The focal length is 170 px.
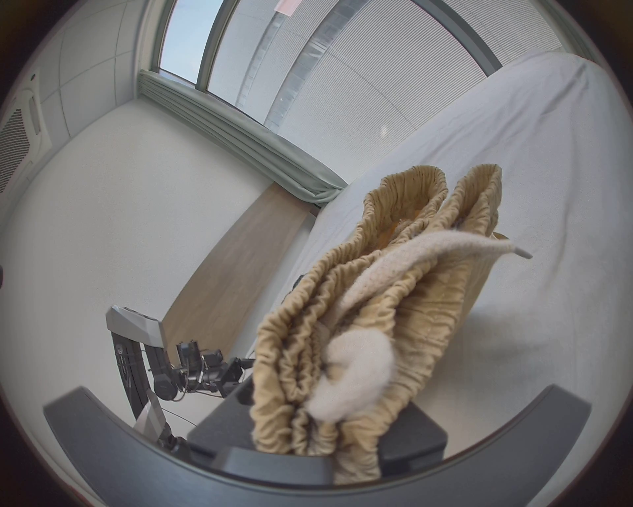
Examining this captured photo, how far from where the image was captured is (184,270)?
0.835 metres

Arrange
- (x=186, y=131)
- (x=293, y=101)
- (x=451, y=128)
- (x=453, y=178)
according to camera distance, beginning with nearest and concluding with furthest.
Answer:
1. (x=453, y=178)
2. (x=451, y=128)
3. (x=293, y=101)
4. (x=186, y=131)

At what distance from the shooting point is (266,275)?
1.046m

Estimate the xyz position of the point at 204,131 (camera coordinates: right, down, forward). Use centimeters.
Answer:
(-96.3, -105.5, 111.6)

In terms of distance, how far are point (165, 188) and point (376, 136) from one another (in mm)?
1517

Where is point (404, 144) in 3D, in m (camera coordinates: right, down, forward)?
(0.497, -0.615, 0.795)

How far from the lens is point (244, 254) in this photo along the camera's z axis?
102.3 cm

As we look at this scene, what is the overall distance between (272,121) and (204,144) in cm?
65.6

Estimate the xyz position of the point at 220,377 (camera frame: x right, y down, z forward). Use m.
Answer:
(-0.200, 0.258, 0.278)

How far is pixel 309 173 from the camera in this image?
122.5cm

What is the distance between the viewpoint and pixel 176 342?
0.661 meters

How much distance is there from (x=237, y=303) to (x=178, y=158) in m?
1.232

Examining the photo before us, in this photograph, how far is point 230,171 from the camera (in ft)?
4.019

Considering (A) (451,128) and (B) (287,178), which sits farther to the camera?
(B) (287,178)

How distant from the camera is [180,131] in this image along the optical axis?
108.6cm

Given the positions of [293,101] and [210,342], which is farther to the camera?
[293,101]

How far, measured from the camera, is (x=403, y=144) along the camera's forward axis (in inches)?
31.57

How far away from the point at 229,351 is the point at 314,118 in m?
1.547

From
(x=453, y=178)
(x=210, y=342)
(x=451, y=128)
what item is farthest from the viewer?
(x=210, y=342)

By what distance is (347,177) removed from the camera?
1286 millimetres

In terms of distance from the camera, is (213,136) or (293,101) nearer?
(293,101)

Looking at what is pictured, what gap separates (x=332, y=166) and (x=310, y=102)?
500 millimetres

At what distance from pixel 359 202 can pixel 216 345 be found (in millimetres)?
1038
